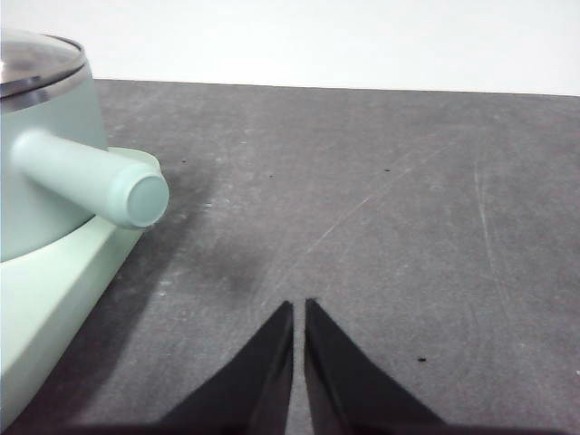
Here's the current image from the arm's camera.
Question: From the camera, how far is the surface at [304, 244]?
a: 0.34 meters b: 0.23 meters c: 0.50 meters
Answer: a: 0.34 meters

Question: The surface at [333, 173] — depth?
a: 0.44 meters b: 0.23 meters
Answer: a: 0.44 meters

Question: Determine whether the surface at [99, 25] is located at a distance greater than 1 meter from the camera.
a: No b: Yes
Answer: a: No

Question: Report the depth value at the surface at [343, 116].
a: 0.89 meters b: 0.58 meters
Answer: b: 0.58 meters

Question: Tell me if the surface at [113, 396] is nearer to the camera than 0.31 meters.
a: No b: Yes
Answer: b: Yes

